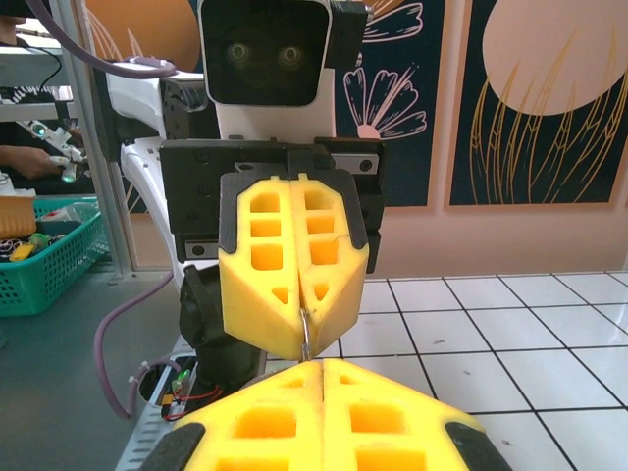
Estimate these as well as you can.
please estimate depth for point [578, 142]
(Unit: metres)
0.69 m
Estimate the distance from the camera to point [384, 41]. (Unit: metres)
0.62 m
Estimate the camera's range to point [390, 166]. (Unit: metres)
0.70 m
